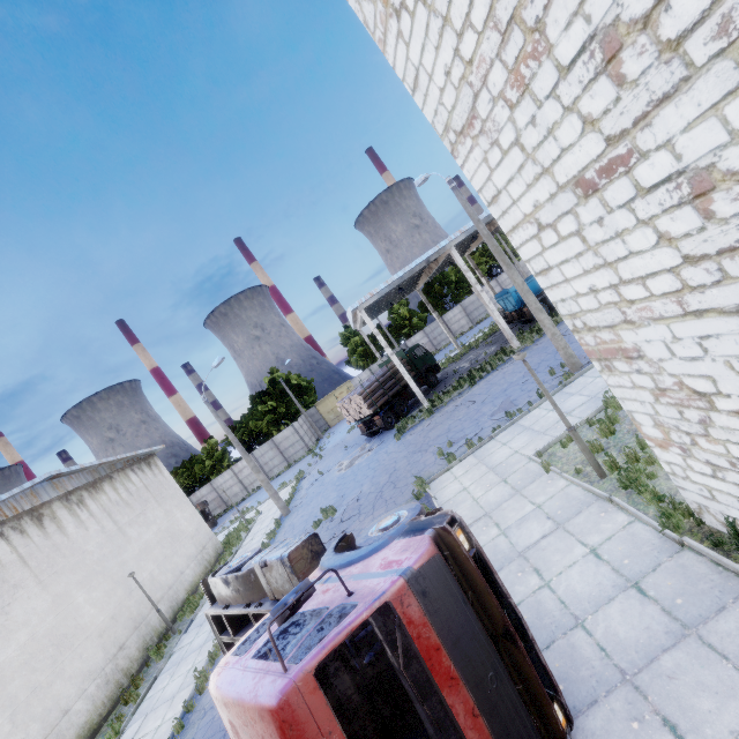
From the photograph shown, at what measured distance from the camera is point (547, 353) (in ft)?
61.3

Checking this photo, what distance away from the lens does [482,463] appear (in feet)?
40.8

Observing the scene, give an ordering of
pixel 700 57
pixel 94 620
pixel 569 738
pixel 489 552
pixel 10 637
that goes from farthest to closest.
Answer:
pixel 94 620 → pixel 10 637 → pixel 489 552 → pixel 569 738 → pixel 700 57

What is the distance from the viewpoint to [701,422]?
14.7 ft

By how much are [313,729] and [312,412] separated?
155ft

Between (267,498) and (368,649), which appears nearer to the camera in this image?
(368,649)

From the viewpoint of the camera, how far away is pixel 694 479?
5320 mm

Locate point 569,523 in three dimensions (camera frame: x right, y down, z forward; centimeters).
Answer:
(410, 315, 756)

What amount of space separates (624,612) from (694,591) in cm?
95

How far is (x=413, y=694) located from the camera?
12.2 feet

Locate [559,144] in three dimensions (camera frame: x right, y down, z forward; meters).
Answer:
(1.96, -2.32, 3.81)

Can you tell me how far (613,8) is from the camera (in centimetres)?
268

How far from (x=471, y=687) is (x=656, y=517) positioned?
15.8 ft

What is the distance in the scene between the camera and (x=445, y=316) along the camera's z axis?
49.9 m

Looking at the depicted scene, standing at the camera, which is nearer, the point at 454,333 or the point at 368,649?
the point at 368,649

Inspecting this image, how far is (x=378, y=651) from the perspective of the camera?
436cm

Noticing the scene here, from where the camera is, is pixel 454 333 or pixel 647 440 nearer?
pixel 647 440

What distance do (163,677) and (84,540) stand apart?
22.8ft

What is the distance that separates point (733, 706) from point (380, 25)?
922 cm

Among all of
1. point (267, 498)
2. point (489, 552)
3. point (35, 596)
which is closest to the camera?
point (489, 552)

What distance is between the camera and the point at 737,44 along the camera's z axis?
2.24 meters

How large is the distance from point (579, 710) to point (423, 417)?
18044 millimetres

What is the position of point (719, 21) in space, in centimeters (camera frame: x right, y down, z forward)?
(213, -212, 225)
